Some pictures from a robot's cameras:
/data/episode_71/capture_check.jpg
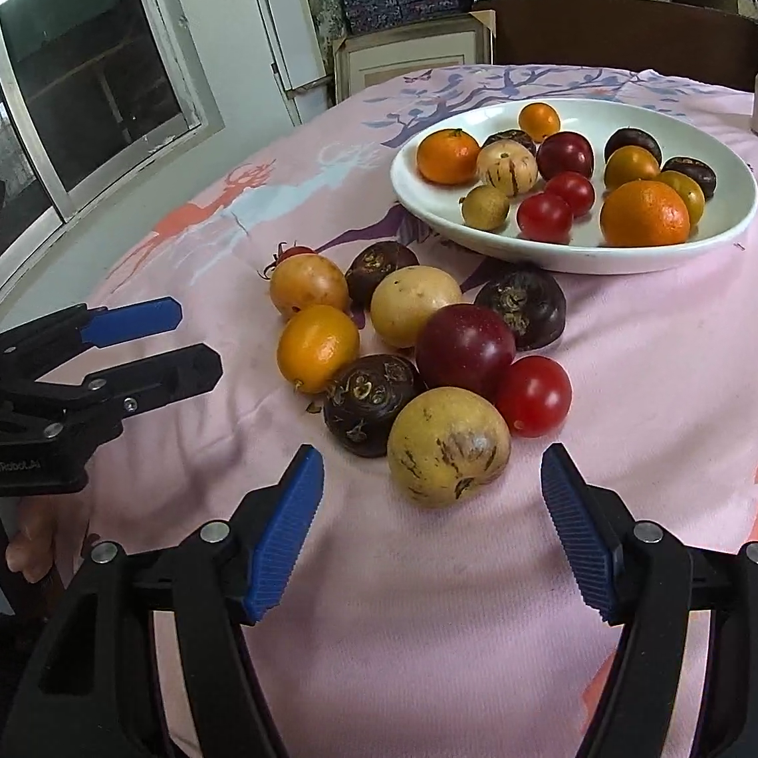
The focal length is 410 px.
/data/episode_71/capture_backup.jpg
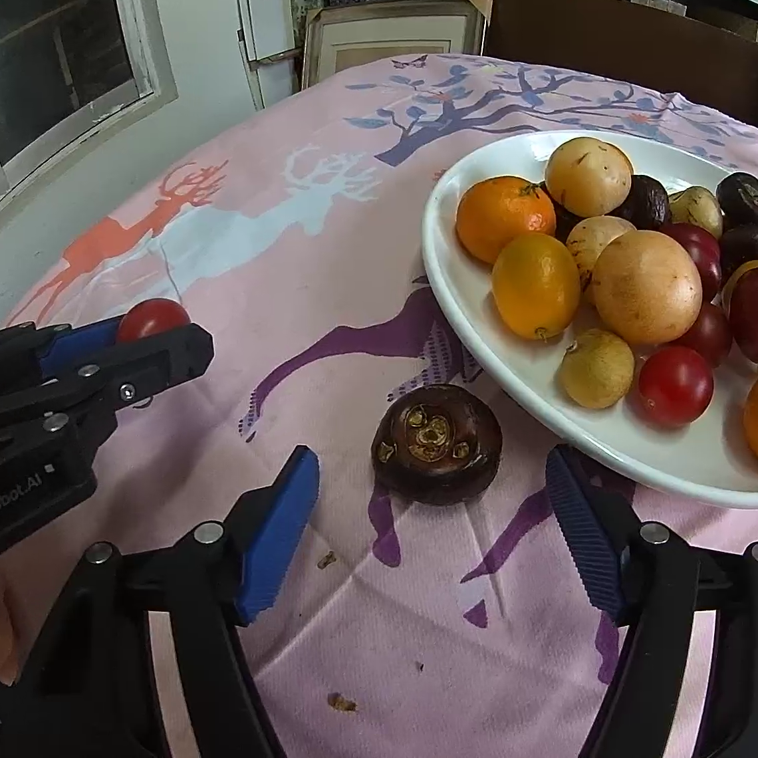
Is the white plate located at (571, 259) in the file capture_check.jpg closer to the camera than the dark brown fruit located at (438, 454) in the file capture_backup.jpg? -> no
